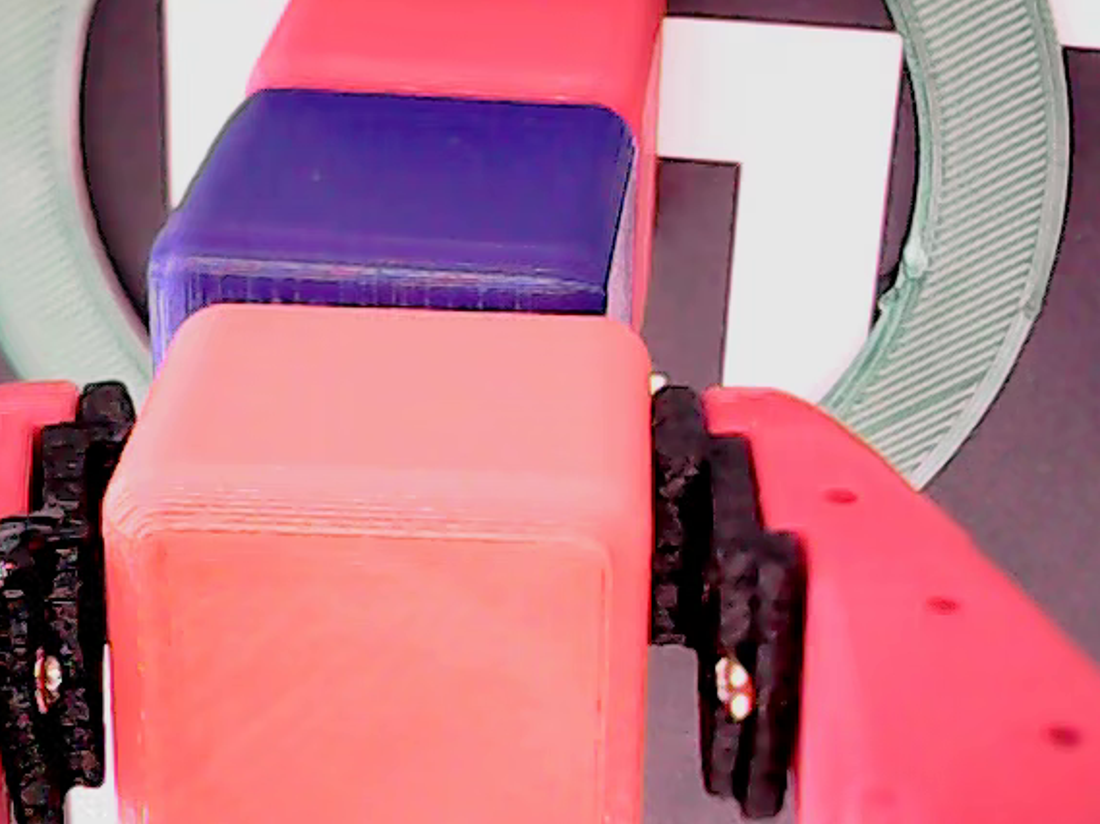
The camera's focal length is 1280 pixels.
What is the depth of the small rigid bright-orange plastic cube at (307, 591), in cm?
10.4
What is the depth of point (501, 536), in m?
0.10
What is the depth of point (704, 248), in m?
0.20
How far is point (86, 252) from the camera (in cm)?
20.7
